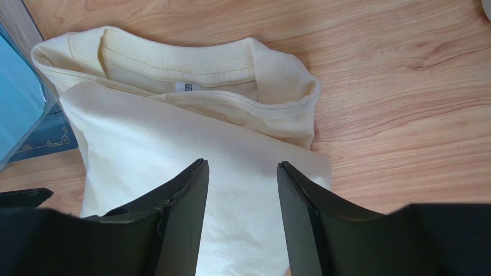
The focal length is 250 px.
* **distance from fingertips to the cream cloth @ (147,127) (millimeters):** 82
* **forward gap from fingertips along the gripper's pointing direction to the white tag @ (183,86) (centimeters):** 8.9
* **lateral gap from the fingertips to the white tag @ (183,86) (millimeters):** 51 left
